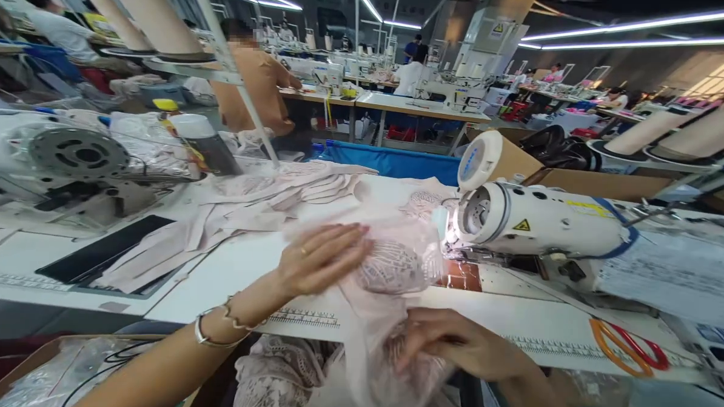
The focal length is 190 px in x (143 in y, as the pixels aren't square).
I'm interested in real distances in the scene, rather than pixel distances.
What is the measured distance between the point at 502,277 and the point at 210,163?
2.467ft

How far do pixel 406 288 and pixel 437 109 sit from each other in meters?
1.75

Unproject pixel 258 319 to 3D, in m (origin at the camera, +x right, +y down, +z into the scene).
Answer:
(-0.119, 0.181, 0.237)

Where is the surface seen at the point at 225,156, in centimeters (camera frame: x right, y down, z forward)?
(-32.8, -15.3, 52.4)

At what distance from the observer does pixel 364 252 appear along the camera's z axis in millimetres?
196

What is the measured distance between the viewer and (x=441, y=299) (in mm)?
324

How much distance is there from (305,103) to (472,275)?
6.185 feet

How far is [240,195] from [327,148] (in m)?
0.49

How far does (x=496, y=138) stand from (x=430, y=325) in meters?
0.29

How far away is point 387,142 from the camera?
85.41 inches

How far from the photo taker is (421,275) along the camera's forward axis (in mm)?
218

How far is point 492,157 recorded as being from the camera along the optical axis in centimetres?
22.2

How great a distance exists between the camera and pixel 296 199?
0.51m

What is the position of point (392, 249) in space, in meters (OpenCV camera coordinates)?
(0.036, 0.071, 0.216)

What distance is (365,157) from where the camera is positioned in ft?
2.79

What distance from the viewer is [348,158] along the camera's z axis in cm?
85.8

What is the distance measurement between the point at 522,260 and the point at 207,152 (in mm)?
788

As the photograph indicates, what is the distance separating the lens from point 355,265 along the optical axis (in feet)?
0.62
